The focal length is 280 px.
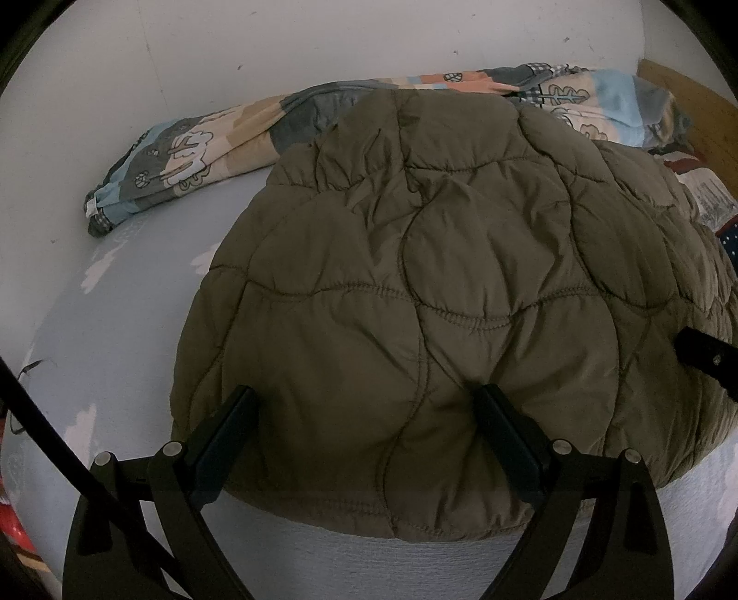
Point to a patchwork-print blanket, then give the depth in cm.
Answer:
[185,153], 47.9 cm

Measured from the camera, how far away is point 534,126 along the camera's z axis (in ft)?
0.491

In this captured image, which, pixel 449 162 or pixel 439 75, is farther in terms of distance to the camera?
pixel 439 75

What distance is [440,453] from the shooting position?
97 mm

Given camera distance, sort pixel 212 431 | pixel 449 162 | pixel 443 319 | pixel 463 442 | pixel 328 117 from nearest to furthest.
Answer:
pixel 212 431
pixel 463 442
pixel 443 319
pixel 449 162
pixel 328 117

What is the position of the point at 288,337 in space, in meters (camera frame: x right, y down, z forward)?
(-0.035, 0.013, 0.125)

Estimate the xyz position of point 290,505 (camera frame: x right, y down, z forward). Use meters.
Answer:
(-0.033, 0.085, 0.098)

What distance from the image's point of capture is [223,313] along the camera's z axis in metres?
0.142

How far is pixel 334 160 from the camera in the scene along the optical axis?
0.191 m

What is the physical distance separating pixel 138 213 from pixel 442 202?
754 millimetres

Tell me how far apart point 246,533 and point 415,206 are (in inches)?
9.04

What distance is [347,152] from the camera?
184 mm

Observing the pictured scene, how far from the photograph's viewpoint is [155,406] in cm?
20.1

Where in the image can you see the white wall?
(277, 46)

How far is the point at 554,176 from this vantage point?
5.21 inches

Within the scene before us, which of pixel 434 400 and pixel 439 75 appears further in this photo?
pixel 439 75

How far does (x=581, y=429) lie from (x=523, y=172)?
5.60 inches

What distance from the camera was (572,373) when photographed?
0.308 ft

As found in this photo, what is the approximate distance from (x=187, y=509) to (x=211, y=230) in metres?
0.426

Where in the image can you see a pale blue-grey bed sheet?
[116,333]
